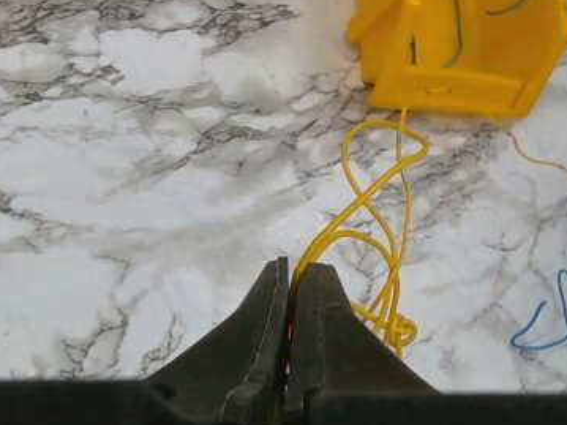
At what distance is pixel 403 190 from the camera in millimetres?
387

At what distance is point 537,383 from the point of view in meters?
0.382

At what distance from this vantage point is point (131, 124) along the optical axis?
13.28 inches

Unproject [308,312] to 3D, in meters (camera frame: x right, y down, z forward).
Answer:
(0.005, 0.018, 0.110)

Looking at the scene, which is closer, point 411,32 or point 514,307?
point 411,32

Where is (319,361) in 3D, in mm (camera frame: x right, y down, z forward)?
(5, 21, 87)

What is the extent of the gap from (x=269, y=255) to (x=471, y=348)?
5.49 inches

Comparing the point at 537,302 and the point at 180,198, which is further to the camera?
the point at 537,302

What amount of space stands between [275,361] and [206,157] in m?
0.266

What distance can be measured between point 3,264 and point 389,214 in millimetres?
212

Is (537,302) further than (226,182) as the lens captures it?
Yes

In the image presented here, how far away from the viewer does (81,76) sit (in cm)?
33.5

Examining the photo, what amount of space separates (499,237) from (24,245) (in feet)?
0.936

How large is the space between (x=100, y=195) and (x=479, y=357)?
0.786 ft

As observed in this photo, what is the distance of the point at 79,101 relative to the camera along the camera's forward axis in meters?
0.331

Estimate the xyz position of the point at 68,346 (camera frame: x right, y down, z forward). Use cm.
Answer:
(-10.0, 6.2, 29.6)

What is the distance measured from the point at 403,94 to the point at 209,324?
175mm

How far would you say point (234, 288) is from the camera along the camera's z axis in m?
0.332

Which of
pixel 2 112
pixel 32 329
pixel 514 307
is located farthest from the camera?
pixel 514 307

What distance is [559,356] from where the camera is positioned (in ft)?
1.292

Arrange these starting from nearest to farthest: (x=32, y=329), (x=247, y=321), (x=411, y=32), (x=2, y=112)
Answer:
(x=247, y=321) < (x=32, y=329) < (x=2, y=112) < (x=411, y=32)

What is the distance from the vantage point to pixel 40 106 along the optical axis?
323 mm

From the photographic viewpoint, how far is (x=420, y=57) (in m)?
0.416
